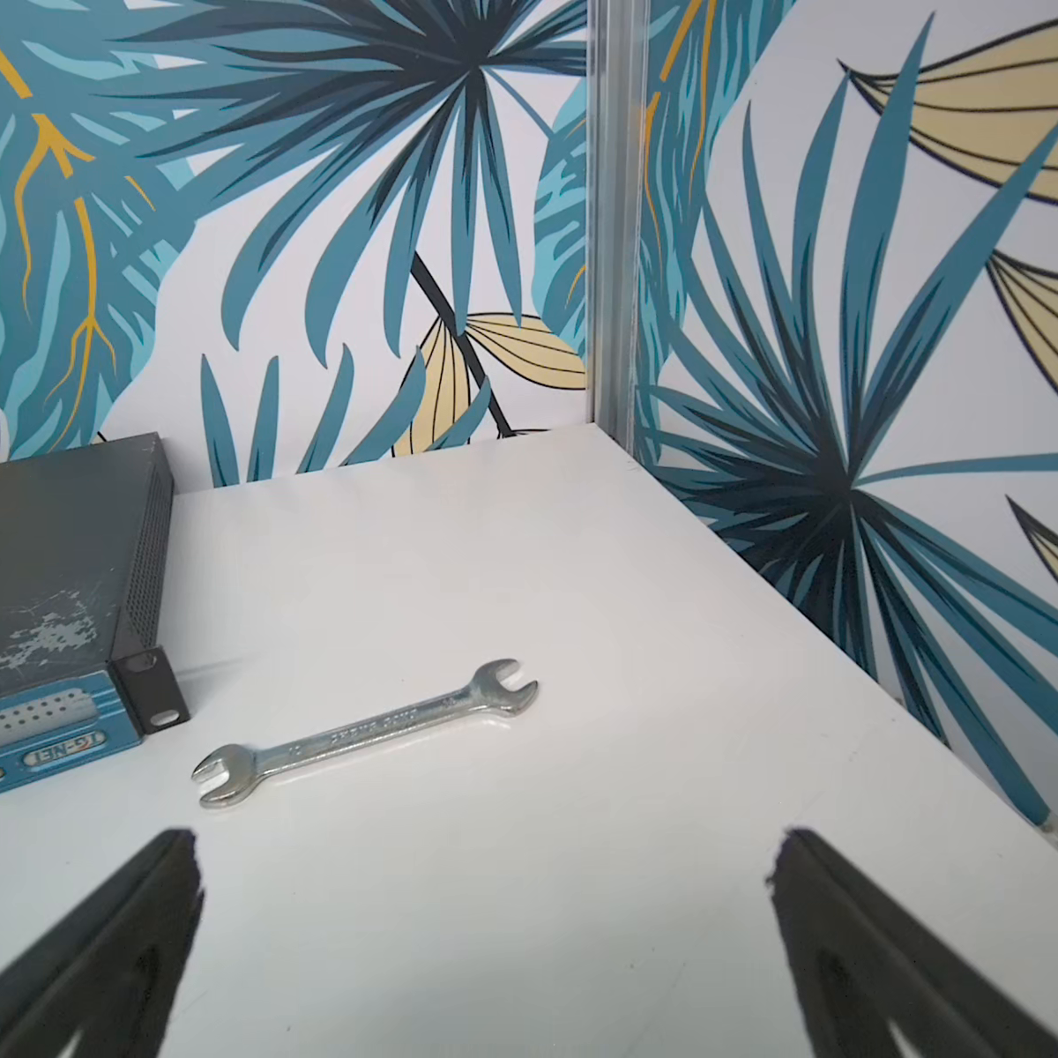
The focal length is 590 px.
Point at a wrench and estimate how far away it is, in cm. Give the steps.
Location: (246, 765)
Edges: (224, 776), (506, 687)
Size in pixels = √((506 − 224)² + (776 − 687)²) = 296 px
Real size ≈ 12.6 cm
Depth = focal length × real size ÷ size in pixels = 590 × 12.6 ÷ 296 = 25.1 cm
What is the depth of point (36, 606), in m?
0.291
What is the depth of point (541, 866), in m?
0.211
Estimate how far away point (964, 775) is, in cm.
22.8
